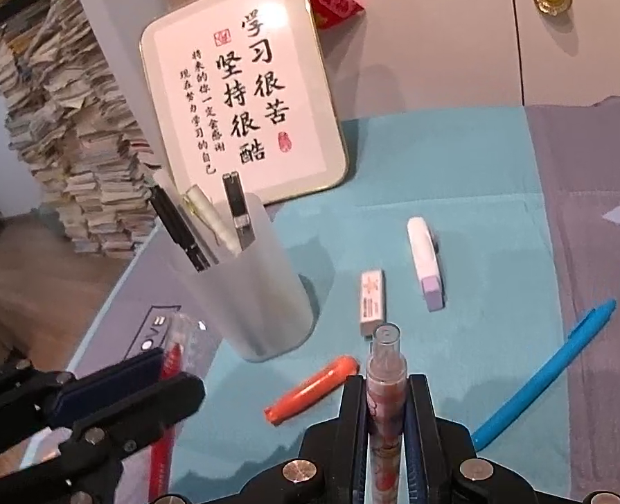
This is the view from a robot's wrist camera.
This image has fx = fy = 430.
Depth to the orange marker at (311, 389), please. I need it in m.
0.258

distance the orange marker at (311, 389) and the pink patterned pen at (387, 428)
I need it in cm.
16.2

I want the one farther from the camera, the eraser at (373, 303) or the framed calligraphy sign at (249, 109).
framed calligraphy sign

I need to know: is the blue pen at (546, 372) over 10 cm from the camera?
Yes.

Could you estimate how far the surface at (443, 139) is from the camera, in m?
0.434

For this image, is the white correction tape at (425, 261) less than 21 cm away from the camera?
No.

